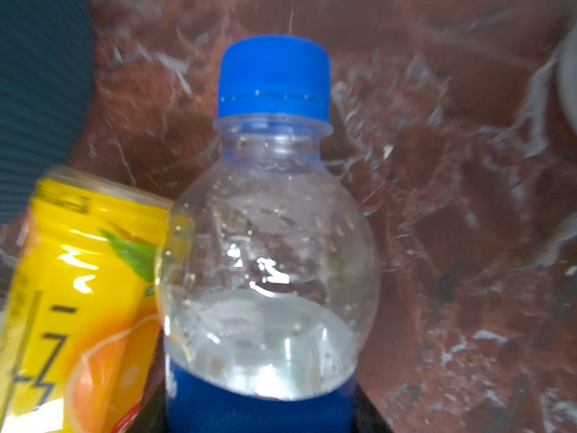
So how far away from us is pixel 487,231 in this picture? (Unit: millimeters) 162
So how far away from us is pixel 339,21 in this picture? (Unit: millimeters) 165
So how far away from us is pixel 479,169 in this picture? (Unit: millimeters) 163
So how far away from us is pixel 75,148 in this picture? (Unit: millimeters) 158
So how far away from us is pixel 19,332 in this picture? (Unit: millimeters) 97
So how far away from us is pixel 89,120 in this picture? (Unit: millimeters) 159
